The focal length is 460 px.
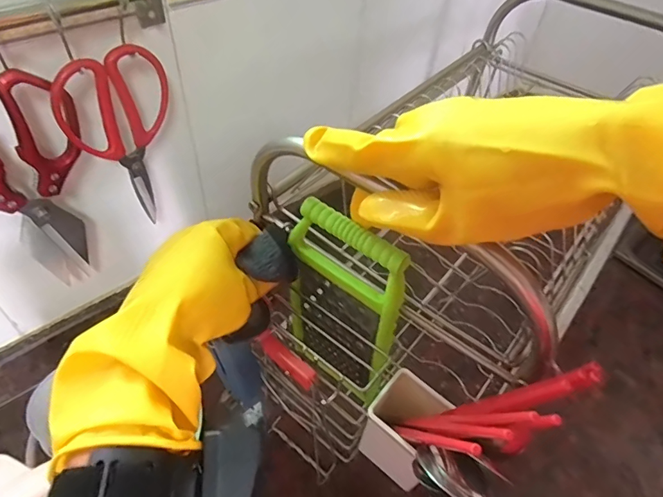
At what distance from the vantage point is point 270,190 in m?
0.376

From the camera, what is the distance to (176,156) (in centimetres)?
52.9

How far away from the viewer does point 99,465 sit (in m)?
0.209

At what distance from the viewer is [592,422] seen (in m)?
0.583

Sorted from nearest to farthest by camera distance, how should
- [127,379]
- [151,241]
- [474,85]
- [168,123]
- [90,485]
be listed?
[90,485]
[127,379]
[168,123]
[151,241]
[474,85]

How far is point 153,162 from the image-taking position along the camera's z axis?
1.689 feet

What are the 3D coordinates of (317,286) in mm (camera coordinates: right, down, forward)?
(-11, 30, 362)

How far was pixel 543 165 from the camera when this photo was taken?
201 millimetres

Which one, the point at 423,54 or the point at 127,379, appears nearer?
the point at 127,379

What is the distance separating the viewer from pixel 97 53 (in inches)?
15.54

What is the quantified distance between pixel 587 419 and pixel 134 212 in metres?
0.616

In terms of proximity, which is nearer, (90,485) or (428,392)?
(90,485)

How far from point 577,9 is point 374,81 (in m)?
0.285

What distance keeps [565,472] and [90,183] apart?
62.6 cm

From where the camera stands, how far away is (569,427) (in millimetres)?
577

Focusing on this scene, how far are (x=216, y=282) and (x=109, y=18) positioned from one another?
0.264 metres

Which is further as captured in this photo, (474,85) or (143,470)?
(474,85)

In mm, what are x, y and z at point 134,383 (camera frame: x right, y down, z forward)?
(-98, 67, 228)

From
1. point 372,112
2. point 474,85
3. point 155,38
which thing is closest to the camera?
point 155,38

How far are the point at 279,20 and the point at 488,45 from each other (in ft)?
0.897

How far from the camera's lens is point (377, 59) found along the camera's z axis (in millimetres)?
694

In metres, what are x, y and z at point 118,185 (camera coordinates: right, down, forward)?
(-0.233, -0.069, 0.500)

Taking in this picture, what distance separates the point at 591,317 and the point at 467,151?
1.931 feet
